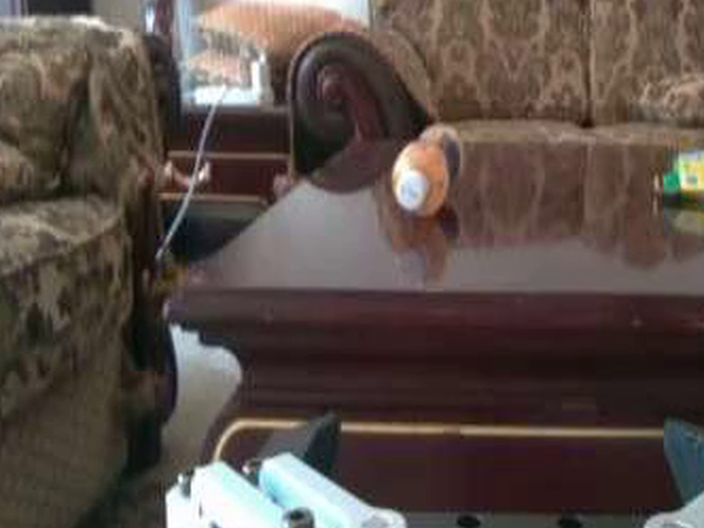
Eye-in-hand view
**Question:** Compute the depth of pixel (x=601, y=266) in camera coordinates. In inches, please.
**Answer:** Close to 24.7 inches.

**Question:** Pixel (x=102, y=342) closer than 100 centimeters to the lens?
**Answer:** Nope.

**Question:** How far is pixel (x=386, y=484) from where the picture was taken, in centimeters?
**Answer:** Its depth is about 65.2 centimeters.

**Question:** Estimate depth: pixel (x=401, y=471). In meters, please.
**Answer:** 0.648 meters, roughly.

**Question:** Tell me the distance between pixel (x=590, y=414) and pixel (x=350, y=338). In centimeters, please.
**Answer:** I'd say 21.6 centimeters.

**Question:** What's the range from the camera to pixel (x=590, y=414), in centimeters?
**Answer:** 58.8 centimeters, roughly.

